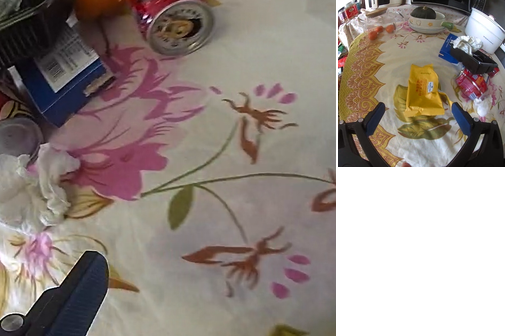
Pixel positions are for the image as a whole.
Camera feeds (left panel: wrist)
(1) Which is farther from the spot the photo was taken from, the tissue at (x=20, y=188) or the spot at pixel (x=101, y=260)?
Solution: The tissue at (x=20, y=188).
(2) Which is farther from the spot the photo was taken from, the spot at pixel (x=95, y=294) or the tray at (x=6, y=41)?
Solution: The tray at (x=6, y=41).
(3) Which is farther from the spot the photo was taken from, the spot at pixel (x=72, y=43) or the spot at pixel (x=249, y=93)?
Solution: The spot at pixel (x=72, y=43).
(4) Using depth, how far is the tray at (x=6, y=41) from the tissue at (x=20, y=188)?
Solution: 9.3 cm.
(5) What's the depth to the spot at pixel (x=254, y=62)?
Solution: 20.8 cm.
